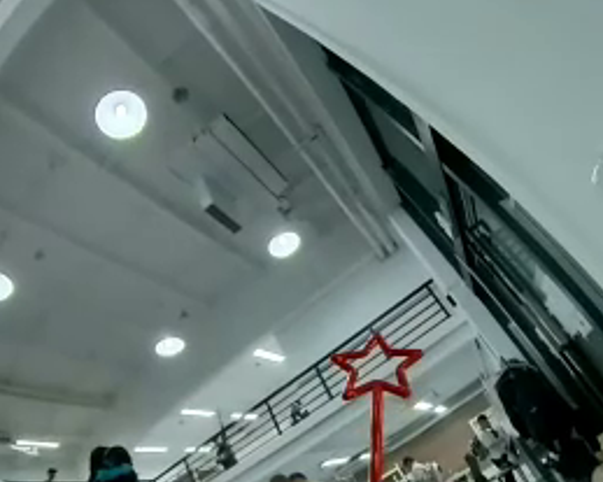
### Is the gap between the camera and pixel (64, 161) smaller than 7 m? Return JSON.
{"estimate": true}

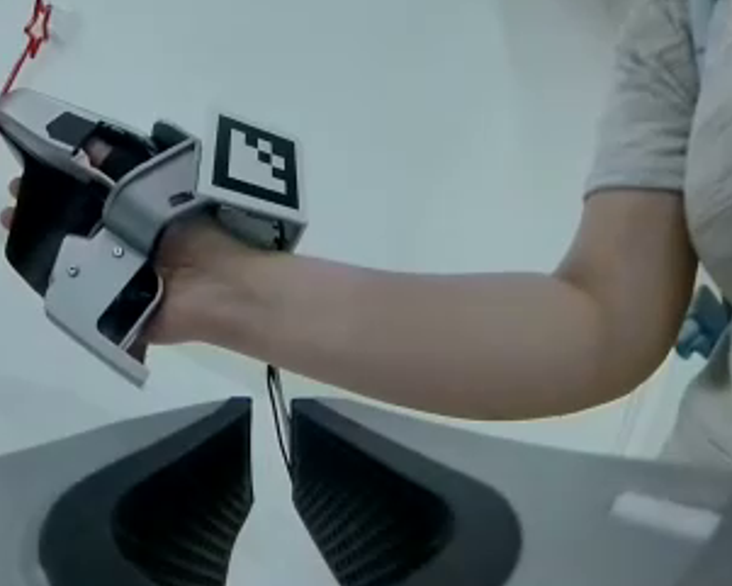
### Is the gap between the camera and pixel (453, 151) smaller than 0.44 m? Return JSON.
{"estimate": false}

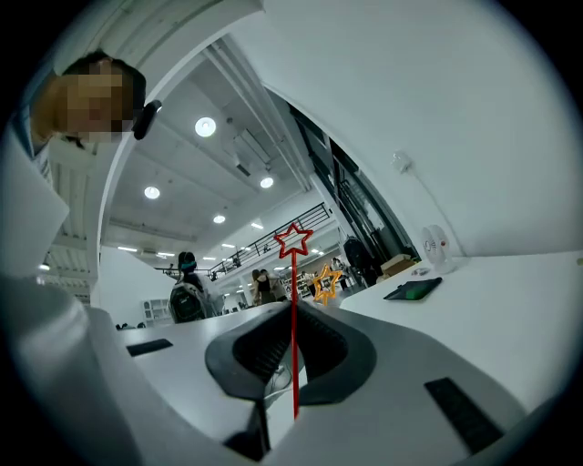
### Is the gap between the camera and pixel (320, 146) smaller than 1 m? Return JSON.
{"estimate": false}

